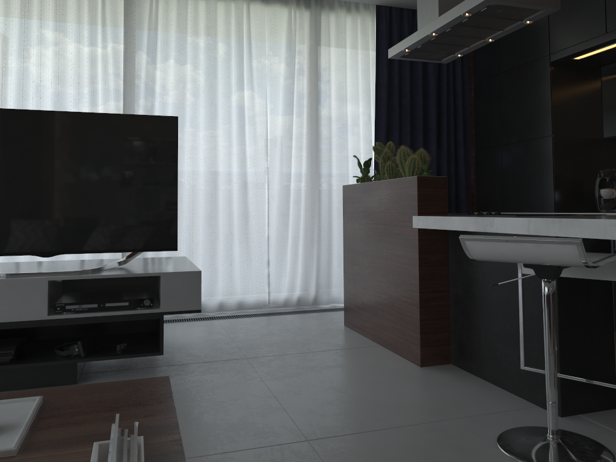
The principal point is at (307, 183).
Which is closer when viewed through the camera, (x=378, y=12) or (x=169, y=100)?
(x=169, y=100)

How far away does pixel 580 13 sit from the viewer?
12.0 feet

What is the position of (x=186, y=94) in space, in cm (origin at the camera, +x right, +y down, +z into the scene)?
(-94, -70, 414)

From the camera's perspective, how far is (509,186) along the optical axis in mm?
4325

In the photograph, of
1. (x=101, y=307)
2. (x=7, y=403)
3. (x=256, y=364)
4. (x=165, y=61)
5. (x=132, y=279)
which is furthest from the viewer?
(x=165, y=61)

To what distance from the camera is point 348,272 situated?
359cm

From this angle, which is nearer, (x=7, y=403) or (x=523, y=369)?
(x=7, y=403)

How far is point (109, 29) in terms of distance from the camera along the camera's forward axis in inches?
158

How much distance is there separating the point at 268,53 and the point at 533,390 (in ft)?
10.4

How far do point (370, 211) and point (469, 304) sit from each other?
2.90 feet

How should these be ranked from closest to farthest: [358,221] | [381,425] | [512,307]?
1. [381,425]
2. [512,307]
3. [358,221]

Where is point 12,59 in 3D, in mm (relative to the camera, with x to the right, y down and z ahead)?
(-2122, -890, 3822)

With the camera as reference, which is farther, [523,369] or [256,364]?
[256,364]

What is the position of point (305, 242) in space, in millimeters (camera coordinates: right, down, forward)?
(-17, 487, 4371)

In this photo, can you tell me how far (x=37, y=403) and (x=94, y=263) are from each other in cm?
184

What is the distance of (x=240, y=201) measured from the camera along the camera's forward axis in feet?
13.8

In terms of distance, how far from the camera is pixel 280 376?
255 cm

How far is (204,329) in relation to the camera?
140 inches

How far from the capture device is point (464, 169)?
4.76m

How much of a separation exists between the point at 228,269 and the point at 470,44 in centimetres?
239

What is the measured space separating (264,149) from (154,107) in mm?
906

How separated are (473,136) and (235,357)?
3.02 m

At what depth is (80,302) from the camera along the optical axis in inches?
95.0
